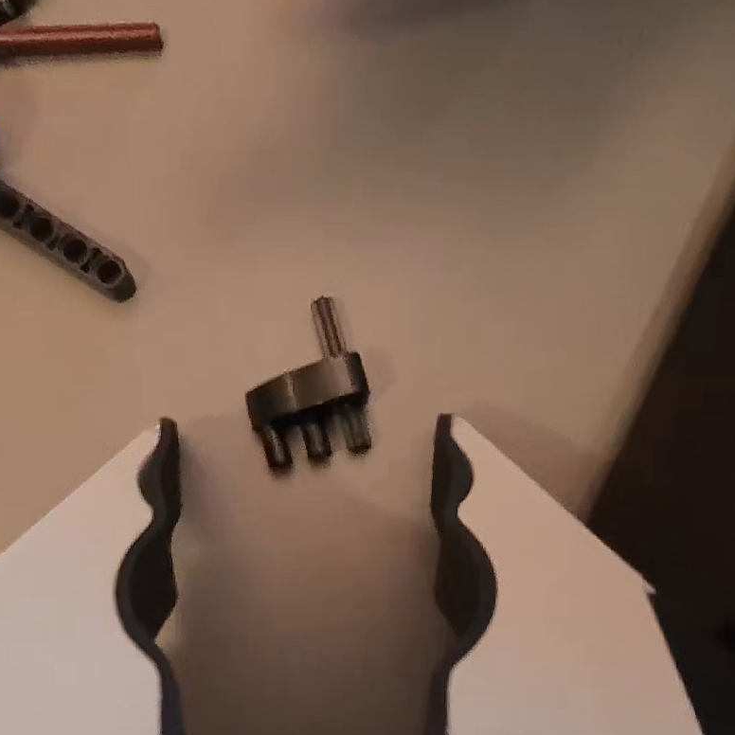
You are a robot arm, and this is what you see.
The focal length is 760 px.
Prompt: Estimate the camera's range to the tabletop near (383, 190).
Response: around 16.8 cm

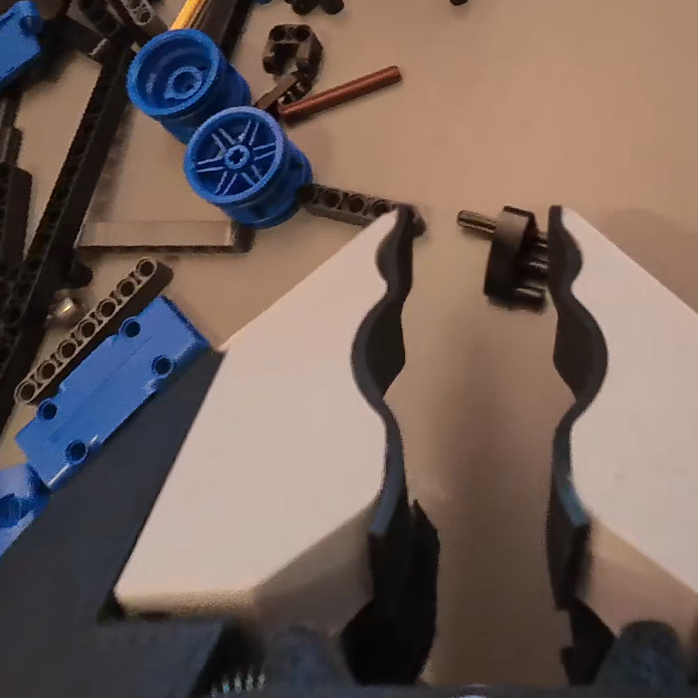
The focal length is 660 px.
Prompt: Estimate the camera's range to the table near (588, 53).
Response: around 18.0 cm

